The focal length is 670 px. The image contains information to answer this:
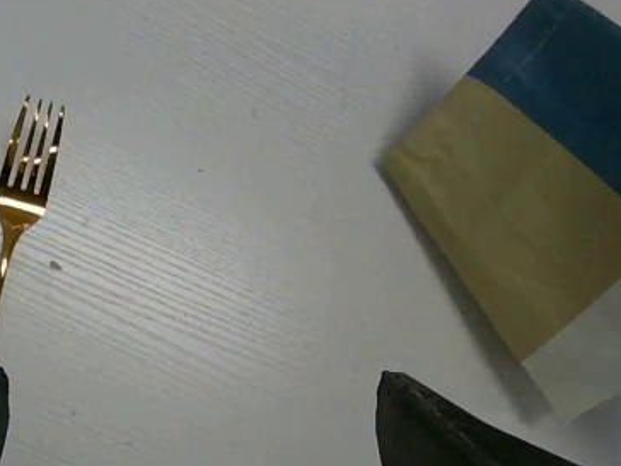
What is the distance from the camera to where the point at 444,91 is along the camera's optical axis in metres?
0.49

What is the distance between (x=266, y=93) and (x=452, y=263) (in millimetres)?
159

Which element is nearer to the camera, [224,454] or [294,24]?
[224,454]

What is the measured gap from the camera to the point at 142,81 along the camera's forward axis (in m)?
0.39

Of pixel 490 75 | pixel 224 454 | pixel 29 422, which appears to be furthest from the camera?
pixel 490 75

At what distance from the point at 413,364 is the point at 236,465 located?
135 mm

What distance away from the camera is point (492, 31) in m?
0.52

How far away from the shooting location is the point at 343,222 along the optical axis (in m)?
0.43

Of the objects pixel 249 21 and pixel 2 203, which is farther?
pixel 249 21

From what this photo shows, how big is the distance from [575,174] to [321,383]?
0.18 m

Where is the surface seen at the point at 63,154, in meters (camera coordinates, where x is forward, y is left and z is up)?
(0.359, 0.135, 0.044)

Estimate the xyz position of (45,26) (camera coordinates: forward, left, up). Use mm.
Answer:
(368, 147, 115)

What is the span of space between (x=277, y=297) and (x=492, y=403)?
0.552ft

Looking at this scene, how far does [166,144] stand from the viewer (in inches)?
15.29

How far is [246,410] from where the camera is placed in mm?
380

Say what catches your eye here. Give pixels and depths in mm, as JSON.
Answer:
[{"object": "fork", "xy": [17, 209], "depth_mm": 340}, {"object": "placemat", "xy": [584, 221], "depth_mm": 404}]

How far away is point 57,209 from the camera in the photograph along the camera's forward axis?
352 mm

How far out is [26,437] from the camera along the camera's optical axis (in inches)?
12.67
